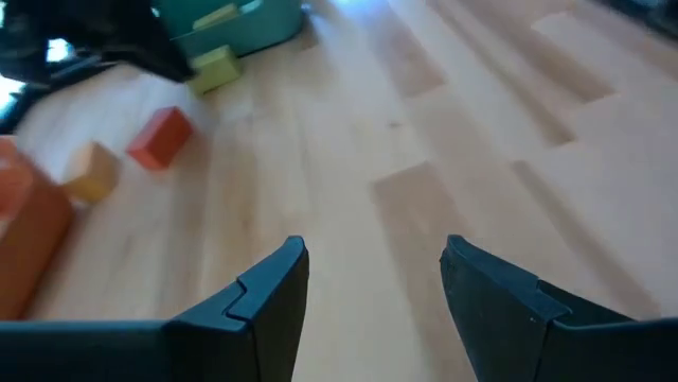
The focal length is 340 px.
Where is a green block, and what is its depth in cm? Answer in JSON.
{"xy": [216, 69], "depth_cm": 39.8}
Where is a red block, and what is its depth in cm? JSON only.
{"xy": [161, 138], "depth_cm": 33.7}
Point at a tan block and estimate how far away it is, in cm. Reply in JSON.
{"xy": [91, 173], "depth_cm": 33.1}
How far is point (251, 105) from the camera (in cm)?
36.5
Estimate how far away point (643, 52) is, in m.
0.246
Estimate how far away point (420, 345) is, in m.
0.174
